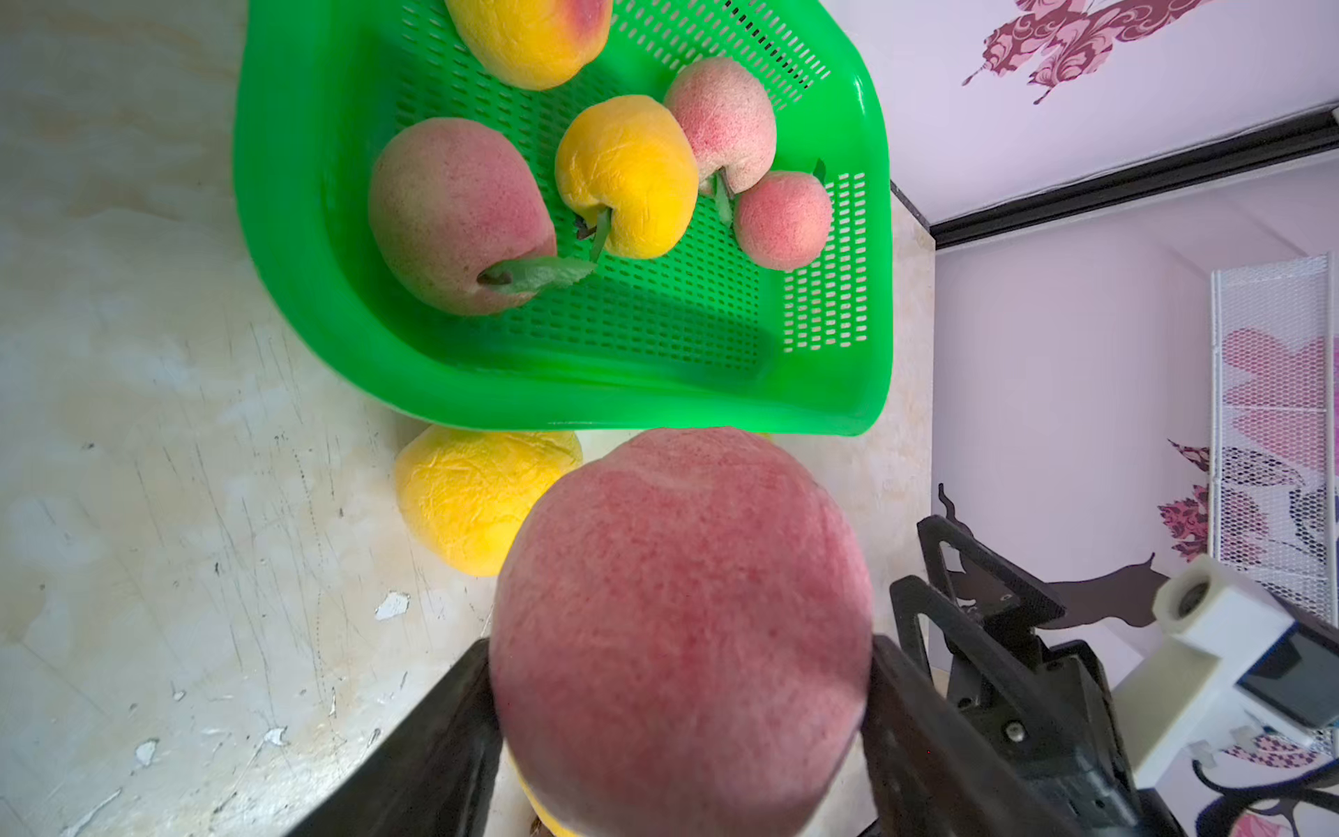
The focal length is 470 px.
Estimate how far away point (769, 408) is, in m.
0.252
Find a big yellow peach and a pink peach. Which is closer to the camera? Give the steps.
Big yellow peach: pixel (532, 42), depth ~ 21.2 cm
Pink peach: pixel (457, 213), depth ~ 17.0 cm
Comparison: 17.0 < 21.2
Closer to the camera: pink peach
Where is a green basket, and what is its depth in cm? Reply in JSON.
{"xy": [690, 338], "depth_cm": 34.5}
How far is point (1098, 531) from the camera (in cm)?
60.0
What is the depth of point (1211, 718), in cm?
18.8
